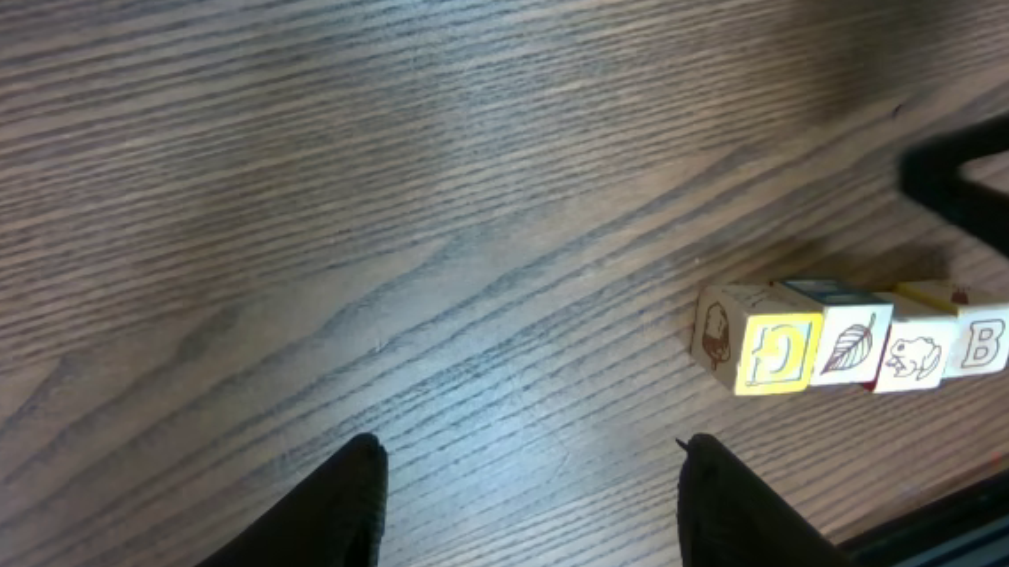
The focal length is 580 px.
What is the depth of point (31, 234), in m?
0.157
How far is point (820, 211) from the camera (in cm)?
21.7
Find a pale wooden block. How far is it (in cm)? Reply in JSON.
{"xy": [758, 332], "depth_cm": 19.0}
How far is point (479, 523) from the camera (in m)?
0.222
